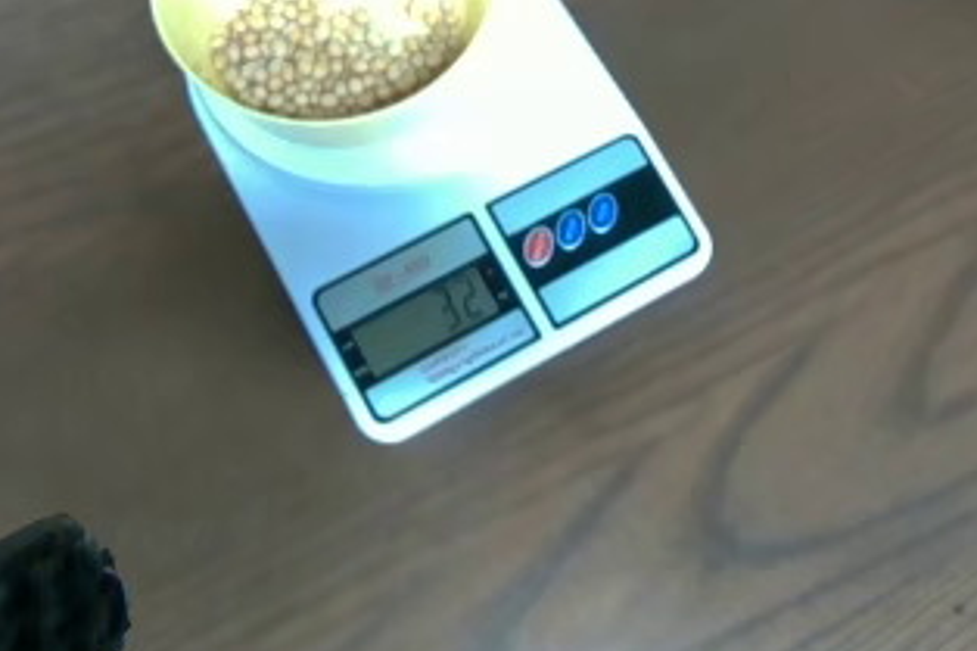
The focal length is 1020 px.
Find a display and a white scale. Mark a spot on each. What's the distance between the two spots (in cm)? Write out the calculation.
Display: at (449, 306), depth ≈ 37.5 cm
White scale: at (518, 232), depth ≈ 38.7 cm
Difference across the image ≈ 3.7 cm
Depth difference = 38.7 - 37.5 = 1.2 cm
Straight-line distance = √(difference across the image² + depth difference²) = √(3.7² + 1.2²) = 3.9 cm
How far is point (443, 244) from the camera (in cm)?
38.1
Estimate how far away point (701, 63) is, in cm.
44.7
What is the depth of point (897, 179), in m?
0.435
